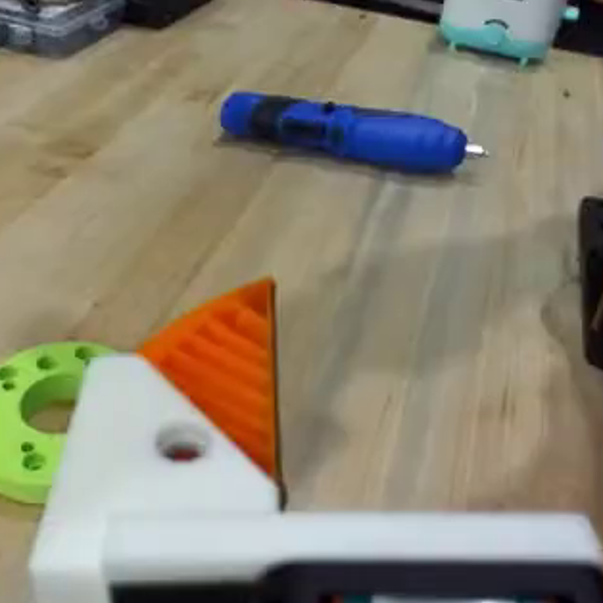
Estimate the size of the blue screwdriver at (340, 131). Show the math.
True size ≈ 22.6 cm
Edges: (221, 111), (484, 155)
Apparent size = √((484 − 221)² + (155 − 111)²) = 267 px
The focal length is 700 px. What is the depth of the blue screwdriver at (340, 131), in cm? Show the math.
Depth = focal length × true size / apparent size = 700 × 22.6 / 267 = 59.3 cm
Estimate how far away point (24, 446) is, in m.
0.312
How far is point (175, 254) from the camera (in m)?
0.464
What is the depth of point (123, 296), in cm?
42.5
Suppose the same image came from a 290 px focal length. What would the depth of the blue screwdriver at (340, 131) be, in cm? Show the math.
Depth = focal length × true size / apparent size = 290 × 22.6 / 267 = 24.5 cm
